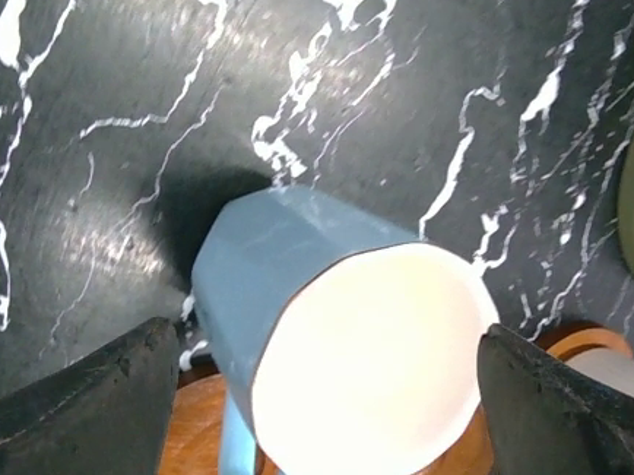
1. Quick one: fingertip distance to the blue-handled cup?
(A) 30 millimeters
(B) 17 millimeters
A
